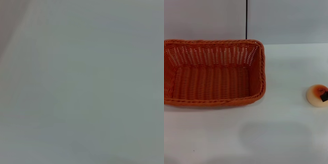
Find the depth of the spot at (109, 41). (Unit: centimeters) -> The spot at (109, 41) sits about 28.4 cm away.
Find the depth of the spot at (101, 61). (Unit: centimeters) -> The spot at (101, 61) sits about 28.2 cm away.
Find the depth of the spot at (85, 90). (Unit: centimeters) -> The spot at (85, 90) sits about 27.8 cm away.
